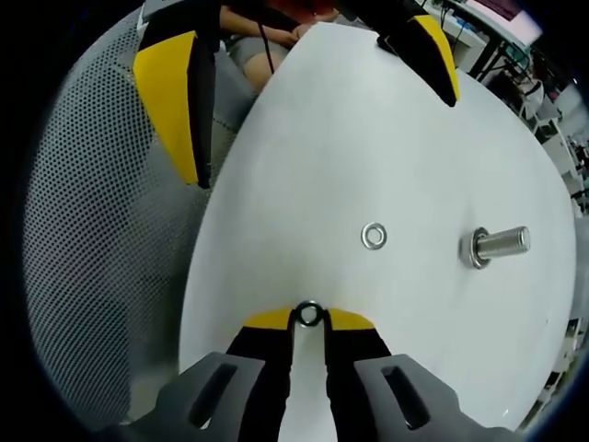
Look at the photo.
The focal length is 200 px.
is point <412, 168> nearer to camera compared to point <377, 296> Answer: No
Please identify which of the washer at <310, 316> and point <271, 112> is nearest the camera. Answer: The washer at <310, 316>
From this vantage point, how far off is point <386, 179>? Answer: Approx. 14 centimeters
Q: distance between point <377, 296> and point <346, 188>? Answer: Approx. 8 centimeters
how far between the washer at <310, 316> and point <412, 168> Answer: Approx. 14 centimeters
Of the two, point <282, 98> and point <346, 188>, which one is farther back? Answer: Point <282, 98>
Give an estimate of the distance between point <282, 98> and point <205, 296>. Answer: Approx. 19 centimeters
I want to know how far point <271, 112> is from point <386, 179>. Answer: Approx. 12 centimeters
